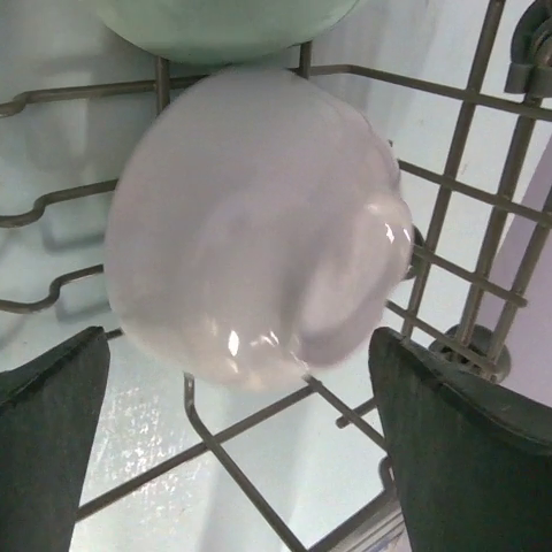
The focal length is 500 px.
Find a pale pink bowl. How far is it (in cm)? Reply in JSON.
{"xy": [254, 230], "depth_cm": 12.8}
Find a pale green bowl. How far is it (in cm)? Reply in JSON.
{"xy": [230, 21], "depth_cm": 12.2}
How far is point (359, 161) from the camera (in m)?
0.14
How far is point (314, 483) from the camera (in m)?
0.40
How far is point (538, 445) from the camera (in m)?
0.07
